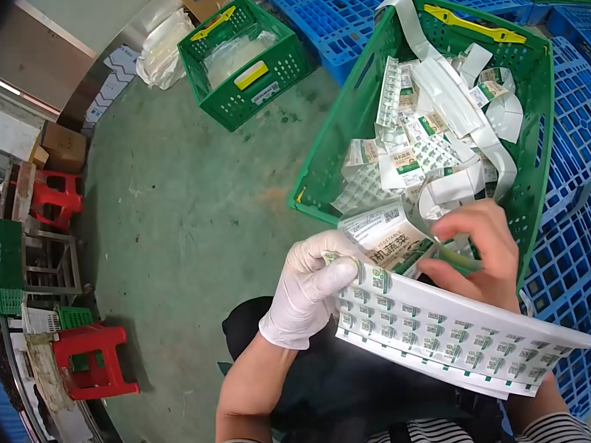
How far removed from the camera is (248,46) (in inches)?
38.65

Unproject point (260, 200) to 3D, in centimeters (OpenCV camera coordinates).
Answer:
(-11.6, -6.8, 85.3)

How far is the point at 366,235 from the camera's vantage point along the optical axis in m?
0.19

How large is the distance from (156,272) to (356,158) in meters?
0.93

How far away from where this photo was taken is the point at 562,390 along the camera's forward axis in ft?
0.94

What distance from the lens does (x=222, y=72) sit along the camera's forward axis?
1004mm

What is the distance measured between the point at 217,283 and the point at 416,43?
0.96 metres

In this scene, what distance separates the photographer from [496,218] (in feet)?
0.54

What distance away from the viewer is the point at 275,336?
0.24 m

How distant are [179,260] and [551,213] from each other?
1204mm

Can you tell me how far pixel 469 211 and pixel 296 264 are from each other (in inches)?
5.80

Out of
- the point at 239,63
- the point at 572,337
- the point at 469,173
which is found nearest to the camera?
the point at 572,337

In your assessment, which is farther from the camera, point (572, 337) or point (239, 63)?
point (239, 63)

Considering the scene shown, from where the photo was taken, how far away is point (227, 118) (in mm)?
876

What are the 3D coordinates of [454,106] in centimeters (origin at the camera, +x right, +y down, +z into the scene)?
(34.9, -26.9, 47.3)

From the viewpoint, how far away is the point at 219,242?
2.910 ft

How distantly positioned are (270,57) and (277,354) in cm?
81.6

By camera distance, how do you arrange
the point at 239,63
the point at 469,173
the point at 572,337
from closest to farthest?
1. the point at 572,337
2. the point at 469,173
3. the point at 239,63

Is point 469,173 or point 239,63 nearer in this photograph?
point 469,173

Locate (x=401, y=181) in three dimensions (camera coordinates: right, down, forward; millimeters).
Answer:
(232, -90, 543)

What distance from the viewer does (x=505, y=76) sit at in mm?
427

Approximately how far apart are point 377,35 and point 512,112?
1.252 ft
